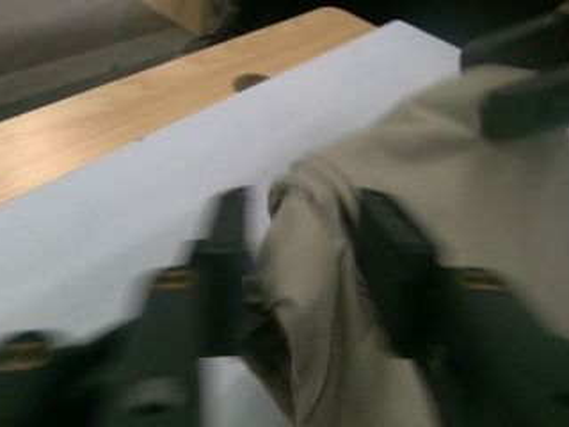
### Who's closer to the camera, the beige cloth at (456,232) or the point at (432,79)?
The beige cloth at (456,232)

### Which has the lower depth value, the point at (16,38) or the point at (438,189)?
The point at (438,189)

### Guess how far the point at (105,32) is from the lens.
About 167.0 centimetres

### Compare the depth of the point at (217,68) and the point at (84,173). Which is farther?
The point at (217,68)

### Depth estimate for the point at (38,166), please.
About 27.1 centimetres

### how far is the point at (217,68) from the beige cloth at (456,232) in real life
About 32.7 centimetres

### Can you measure the point at (38,166) to the point at (105,32)?
About 171.2 centimetres

### Estimate the true distance between the point at (438,189) and the point at (84,173).
About 21.7 centimetres

